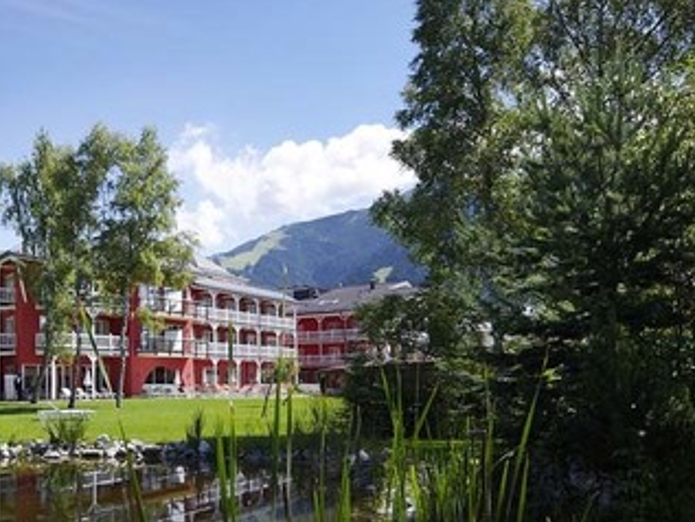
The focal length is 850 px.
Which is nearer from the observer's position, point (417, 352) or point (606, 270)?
point (606, 270)

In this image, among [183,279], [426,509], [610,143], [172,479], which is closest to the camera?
[426,509]

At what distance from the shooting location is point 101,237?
33.9m

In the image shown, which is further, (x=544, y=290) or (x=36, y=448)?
(x=36, y=448)

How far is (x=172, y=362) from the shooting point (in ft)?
172

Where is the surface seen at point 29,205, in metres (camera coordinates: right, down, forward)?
(-14.20, -2.52, 36.36)

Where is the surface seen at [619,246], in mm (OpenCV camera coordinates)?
(2885, -109, 9980)

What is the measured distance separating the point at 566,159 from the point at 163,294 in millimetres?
28948

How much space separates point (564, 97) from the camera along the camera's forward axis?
18.2 metres

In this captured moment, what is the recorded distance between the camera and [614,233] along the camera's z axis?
9.95 m

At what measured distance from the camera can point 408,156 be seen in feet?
69.0

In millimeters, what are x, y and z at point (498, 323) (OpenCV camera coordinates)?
(1761, 793, 10699)

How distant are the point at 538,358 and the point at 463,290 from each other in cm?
178

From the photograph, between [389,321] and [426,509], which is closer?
[426,509]

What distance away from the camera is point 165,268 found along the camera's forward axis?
3494cm

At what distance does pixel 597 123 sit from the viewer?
1059 centimetres

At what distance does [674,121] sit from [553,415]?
3.48 metres

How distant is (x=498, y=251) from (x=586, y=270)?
1274 millimetres

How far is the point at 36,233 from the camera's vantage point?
36.6m

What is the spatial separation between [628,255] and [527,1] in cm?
1171

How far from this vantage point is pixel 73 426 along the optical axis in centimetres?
2010

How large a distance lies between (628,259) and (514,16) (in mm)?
11382

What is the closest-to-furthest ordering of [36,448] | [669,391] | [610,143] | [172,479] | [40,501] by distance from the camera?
[669,391], [610,143], [40,501], [172,479], [36,448]
